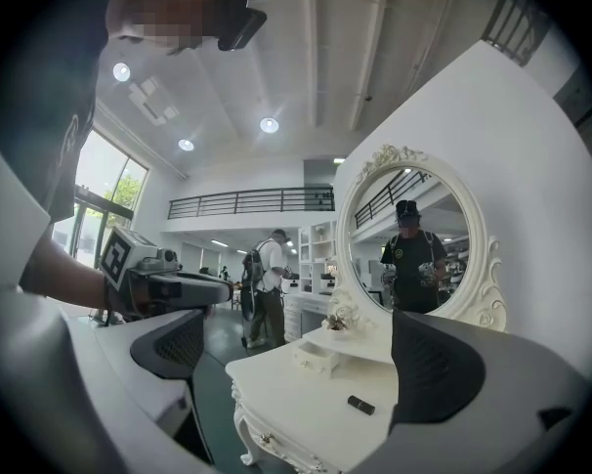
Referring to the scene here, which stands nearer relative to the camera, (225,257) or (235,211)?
(235,211)

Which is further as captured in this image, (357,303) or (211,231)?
(211,231)

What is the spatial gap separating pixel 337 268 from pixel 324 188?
4111 millimetres

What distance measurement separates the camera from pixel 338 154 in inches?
186.62

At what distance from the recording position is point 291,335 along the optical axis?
1884 mm

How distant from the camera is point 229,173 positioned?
4.546 m

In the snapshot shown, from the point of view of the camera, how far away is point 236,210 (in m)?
4.202

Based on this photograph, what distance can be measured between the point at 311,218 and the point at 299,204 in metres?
0.544

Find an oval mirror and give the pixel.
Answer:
[415, 245]

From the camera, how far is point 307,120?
3678mm

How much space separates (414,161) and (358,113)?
463.3cm

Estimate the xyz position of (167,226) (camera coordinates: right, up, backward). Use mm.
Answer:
(-4369, 387, -4111)

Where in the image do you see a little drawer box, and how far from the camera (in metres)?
(316, 358), 0.405 metres

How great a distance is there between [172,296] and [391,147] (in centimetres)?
77.4

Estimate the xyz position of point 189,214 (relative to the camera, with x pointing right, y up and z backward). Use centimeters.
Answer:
(-351.1, 75.3, -423.4)

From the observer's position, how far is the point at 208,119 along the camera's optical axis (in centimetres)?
314.0

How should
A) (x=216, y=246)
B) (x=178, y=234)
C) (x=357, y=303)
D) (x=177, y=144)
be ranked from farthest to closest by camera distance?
(x=216, y=246) → (x=178, y=234) → (x=177, y=144) → (x=357, y=303)

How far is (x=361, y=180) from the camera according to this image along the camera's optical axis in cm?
60.1

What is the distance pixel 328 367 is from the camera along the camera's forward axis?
1.229 feet
